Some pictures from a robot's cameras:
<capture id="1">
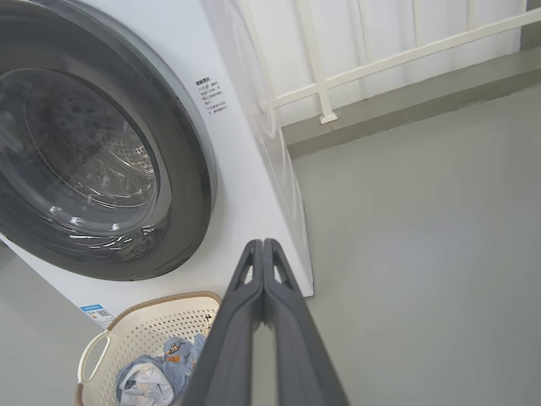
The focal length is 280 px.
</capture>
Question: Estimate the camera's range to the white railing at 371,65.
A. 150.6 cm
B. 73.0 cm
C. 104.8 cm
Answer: C

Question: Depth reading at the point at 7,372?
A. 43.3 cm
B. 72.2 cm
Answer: B

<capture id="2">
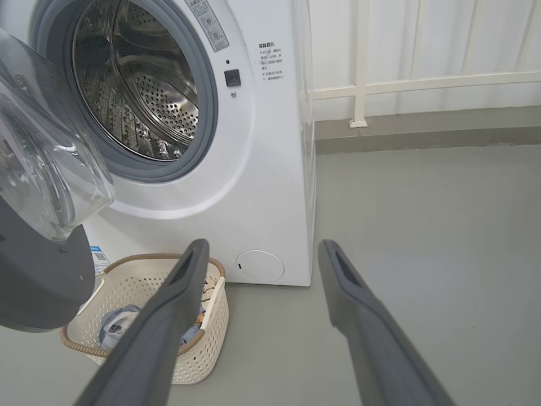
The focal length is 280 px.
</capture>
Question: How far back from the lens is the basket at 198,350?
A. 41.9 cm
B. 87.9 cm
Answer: A

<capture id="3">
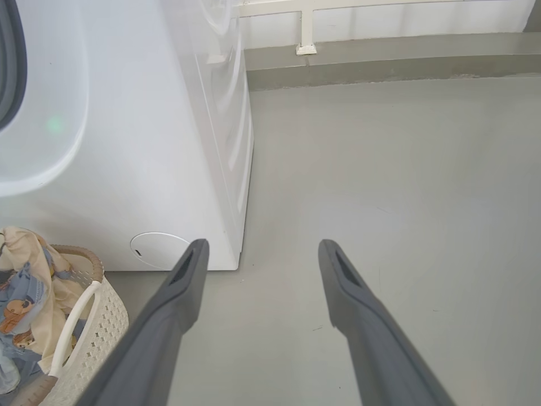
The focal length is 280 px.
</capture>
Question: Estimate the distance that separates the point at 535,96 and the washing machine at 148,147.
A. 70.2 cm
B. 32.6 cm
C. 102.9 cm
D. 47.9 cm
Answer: C

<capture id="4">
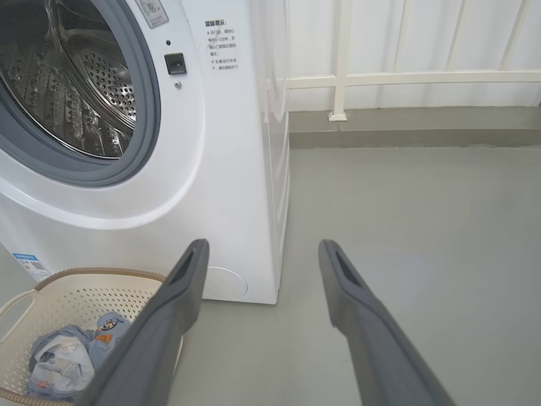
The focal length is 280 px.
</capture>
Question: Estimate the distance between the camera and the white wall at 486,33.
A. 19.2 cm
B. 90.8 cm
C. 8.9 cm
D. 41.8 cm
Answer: B

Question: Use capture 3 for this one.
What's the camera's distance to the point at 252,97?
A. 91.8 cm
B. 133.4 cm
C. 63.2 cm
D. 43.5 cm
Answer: A

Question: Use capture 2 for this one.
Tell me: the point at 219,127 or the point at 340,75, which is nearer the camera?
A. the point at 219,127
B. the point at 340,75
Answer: A

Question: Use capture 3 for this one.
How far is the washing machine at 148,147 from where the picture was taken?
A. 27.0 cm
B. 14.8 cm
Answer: A

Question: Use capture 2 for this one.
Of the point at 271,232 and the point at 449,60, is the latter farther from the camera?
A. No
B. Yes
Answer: B

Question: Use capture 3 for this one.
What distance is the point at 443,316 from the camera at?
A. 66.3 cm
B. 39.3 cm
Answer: B

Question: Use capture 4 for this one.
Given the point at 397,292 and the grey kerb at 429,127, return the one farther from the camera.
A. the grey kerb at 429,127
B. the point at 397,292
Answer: A

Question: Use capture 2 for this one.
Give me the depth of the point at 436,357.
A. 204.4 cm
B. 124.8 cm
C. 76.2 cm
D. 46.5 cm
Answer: D

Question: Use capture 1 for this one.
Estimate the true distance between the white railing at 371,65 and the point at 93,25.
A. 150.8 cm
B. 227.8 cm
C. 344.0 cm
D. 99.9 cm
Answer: D

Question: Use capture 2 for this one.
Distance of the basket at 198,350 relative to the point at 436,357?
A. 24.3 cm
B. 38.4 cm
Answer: B

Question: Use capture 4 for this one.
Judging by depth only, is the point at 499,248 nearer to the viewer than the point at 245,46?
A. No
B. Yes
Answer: A

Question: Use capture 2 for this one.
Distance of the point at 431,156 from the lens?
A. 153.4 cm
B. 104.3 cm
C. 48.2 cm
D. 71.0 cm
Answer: B

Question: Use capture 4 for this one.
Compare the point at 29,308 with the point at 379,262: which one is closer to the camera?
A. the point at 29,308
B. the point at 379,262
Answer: A

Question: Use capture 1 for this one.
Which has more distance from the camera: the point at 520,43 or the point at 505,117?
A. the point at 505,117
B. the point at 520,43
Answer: B

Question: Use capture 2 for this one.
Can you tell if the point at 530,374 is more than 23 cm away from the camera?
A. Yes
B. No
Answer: A

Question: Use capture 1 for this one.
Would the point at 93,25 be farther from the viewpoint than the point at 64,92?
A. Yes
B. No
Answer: B

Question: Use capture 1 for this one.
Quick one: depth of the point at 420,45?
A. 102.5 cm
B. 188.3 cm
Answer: A

